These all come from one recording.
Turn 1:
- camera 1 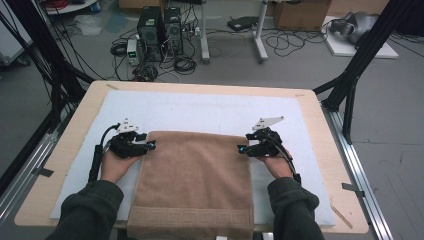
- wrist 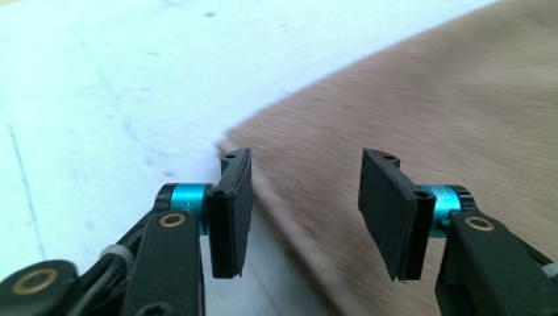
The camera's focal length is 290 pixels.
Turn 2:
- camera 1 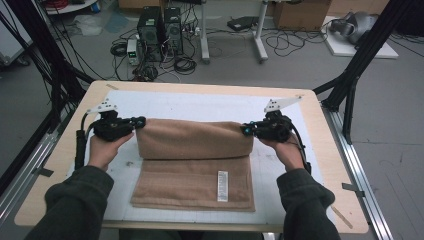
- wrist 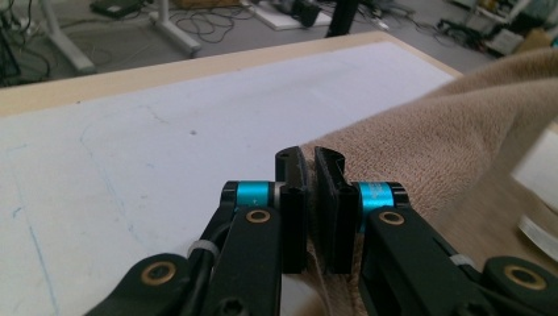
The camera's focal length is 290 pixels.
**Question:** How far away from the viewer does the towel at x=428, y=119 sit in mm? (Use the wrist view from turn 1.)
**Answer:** It's about 167 millimetres away.

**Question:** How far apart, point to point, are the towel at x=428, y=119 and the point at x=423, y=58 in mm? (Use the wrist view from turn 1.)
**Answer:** I'd say 51 millimetres.

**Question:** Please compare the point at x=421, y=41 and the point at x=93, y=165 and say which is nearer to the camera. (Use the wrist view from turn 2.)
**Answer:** The point at x=93, y=165 is closest.

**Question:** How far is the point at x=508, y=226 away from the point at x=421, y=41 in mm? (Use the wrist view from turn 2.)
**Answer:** roughly 2701 millimetres

